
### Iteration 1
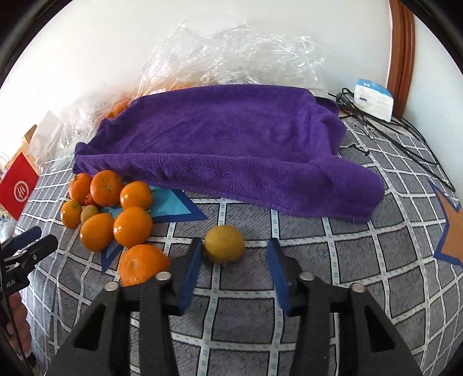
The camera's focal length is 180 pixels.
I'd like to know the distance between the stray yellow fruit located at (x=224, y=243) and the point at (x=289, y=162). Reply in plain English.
7.2 centimeters

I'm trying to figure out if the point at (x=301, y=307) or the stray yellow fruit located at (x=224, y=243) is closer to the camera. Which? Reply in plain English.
The point at (x=301, y=307) is the nearer one.

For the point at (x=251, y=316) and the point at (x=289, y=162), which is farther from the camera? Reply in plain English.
the point at (x=289, y=162)

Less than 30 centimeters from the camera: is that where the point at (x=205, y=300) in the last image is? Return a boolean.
True

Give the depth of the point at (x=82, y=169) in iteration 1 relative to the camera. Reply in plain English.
The depth is 19.7 centimeters.


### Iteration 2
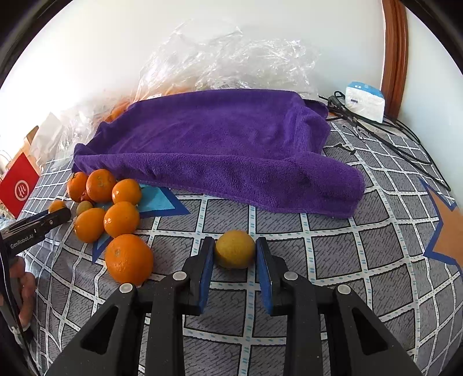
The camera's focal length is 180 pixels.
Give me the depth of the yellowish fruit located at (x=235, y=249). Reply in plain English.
About 10.4 centimeters from the camera.

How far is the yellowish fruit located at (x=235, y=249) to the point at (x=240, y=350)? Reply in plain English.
It comes to 6.6 centimeters.

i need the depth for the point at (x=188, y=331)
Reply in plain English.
Close to 8.7 centimeters.


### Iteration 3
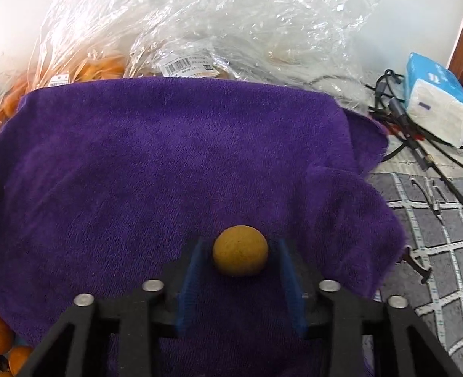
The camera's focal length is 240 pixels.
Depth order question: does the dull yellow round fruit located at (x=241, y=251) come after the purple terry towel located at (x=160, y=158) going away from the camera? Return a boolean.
False

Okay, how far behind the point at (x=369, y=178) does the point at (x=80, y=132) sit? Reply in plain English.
By about 3.4 centimeters.

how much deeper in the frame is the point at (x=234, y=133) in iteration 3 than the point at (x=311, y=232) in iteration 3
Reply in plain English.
4.8 centimeters farther.


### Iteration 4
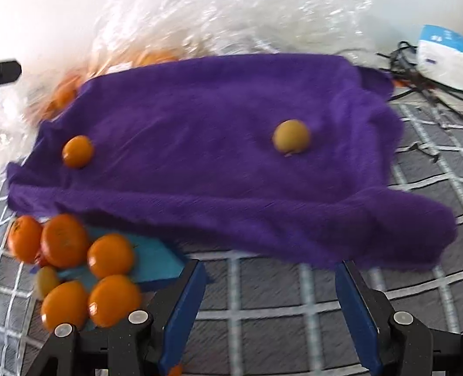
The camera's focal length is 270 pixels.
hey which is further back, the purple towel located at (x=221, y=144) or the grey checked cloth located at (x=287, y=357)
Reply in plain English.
the purple towel

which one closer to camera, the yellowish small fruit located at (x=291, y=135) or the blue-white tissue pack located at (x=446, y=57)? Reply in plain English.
The closer one is the yellowish small fruit.

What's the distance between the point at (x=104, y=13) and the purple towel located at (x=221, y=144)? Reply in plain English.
Roughly 32.6 centimeters.

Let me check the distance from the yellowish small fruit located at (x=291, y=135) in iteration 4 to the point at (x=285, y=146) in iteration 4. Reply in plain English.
roughly 1.0 centimeters


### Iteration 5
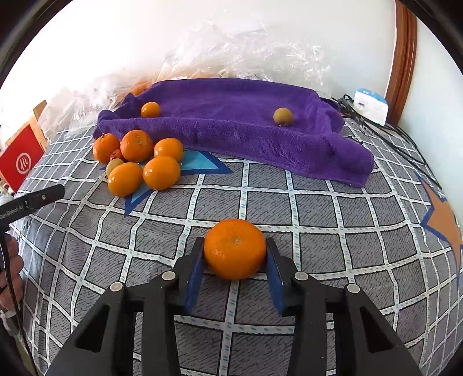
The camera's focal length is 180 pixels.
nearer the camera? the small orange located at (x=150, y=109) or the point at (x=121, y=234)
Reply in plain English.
It looks like the point at (x=121, y=234) is nearer.

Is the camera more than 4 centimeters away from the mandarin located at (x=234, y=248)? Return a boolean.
True

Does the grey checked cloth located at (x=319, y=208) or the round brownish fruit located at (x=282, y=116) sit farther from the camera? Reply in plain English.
The round brownish fruit sits farther back.

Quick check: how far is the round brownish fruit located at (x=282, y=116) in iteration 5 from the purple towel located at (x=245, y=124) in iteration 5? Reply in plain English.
About 8.3 centimeters.


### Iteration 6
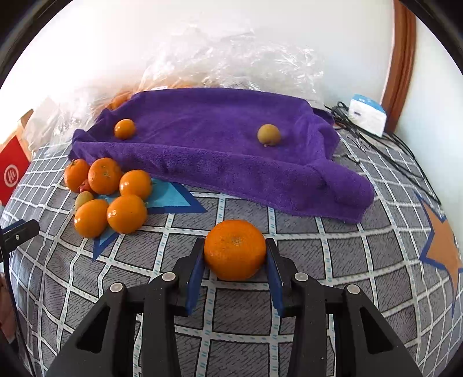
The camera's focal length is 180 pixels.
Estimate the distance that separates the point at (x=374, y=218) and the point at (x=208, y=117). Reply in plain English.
Best guess: 26.4 centimeters.

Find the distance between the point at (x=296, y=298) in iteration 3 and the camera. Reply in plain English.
Around 7.5 centimeters.

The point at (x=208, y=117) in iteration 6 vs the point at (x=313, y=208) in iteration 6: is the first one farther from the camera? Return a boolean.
True

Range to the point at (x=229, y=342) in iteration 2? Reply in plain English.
Roughly 8.2 centimeters.

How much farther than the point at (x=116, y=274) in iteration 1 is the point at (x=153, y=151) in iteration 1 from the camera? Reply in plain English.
The gap is 9.6 centimeters.

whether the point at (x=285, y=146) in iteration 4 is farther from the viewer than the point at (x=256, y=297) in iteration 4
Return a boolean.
True

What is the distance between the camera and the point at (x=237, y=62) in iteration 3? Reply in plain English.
19.2 centimeters, roughly.

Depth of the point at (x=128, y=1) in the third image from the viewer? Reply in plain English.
19.6 centimeters.

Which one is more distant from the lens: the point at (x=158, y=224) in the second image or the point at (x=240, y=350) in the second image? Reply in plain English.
The point at (x=158, y=224) in the second image is further.

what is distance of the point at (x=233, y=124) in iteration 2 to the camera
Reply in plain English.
It's roughly 24.2 centimeters from the lens.

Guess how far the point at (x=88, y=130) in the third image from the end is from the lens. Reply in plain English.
Close to 29.4 centimeters.

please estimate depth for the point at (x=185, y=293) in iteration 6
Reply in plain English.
Roughly 6.6 centimeters from the viewpoint.

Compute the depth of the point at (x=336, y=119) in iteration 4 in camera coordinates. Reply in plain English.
Maybe 21.7 centimeters.

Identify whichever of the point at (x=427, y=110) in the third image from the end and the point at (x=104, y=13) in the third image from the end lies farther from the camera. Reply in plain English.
The point at (x=104, y=13) in the third image from the end is deeper.

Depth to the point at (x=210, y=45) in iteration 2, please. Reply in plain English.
Around 29.9 centimeters.

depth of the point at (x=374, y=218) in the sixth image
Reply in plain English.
The point at (x=374, y=218) in the sixth image sits about 13.8 centimeters away.

